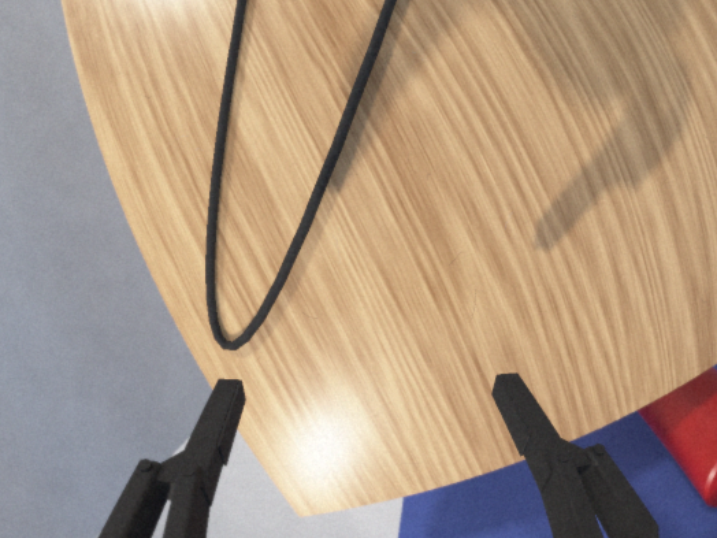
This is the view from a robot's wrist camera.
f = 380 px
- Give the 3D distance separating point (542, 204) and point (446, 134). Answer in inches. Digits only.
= 2.4
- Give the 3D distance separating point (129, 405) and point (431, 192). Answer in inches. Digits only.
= 22.0
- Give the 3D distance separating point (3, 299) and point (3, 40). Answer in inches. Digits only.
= 21.1
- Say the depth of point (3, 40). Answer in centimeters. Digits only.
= 42.0
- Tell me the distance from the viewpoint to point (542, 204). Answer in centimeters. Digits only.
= 18.2
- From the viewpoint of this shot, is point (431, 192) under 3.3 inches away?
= No.
